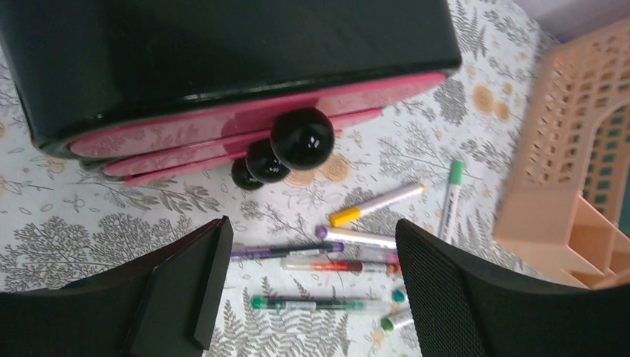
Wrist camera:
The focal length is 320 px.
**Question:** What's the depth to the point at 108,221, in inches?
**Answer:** ~9.6 in

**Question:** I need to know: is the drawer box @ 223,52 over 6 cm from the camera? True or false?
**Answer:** true

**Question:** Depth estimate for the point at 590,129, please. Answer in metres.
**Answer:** ~0.381 m

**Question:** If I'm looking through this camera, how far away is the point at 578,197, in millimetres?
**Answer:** ~354 mm

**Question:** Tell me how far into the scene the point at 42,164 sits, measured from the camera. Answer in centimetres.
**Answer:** ~23.1 cm

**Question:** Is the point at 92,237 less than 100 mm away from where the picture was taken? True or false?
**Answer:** false

